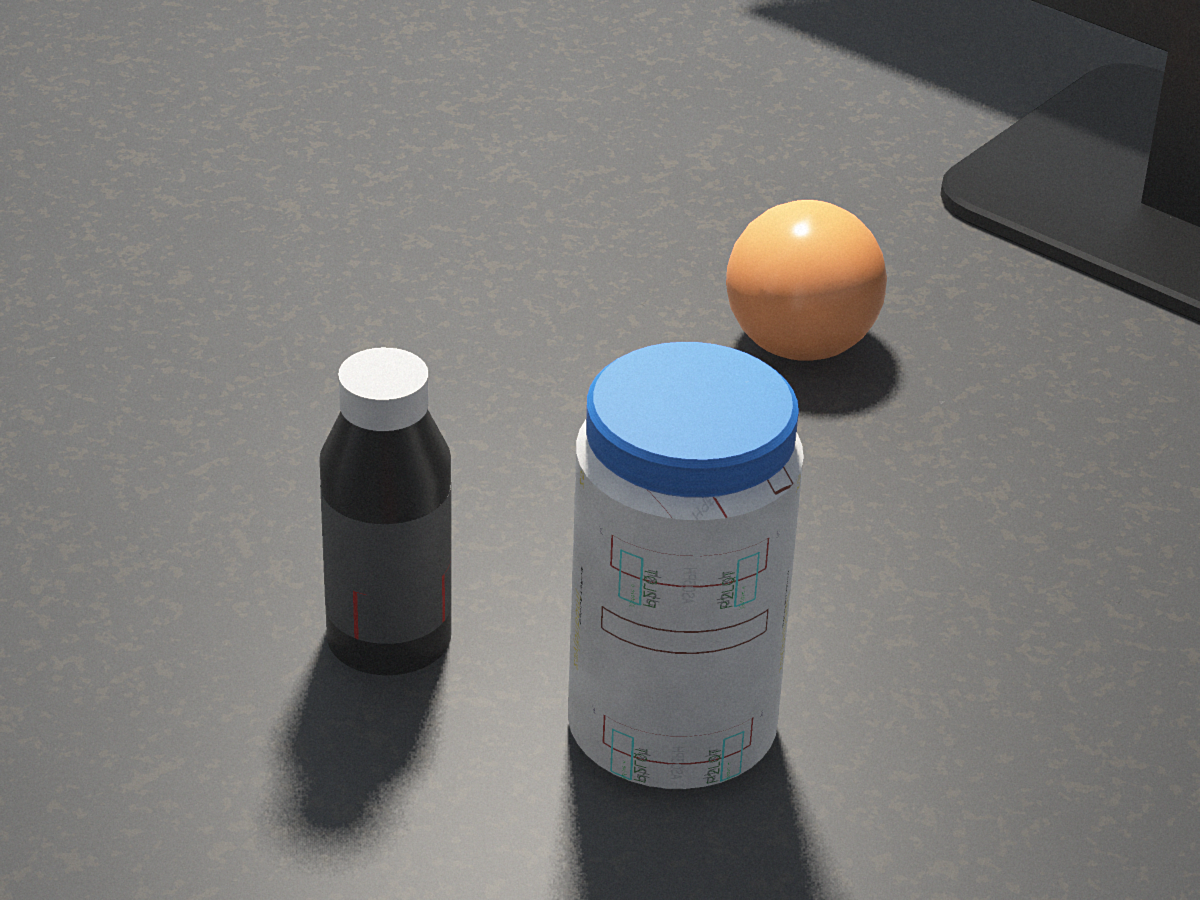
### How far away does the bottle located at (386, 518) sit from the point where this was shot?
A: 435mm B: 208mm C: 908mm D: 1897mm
C

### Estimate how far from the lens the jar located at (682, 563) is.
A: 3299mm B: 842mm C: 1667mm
B

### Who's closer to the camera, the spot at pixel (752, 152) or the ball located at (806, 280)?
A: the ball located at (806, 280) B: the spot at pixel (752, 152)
A

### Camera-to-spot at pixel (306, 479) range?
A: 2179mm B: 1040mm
B

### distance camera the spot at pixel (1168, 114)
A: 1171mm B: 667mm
A

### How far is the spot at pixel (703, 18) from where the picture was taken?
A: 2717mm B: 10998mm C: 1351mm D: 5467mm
C

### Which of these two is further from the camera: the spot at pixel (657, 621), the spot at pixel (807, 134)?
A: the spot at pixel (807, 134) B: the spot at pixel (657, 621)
A

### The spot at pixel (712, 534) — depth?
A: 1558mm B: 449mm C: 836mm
C

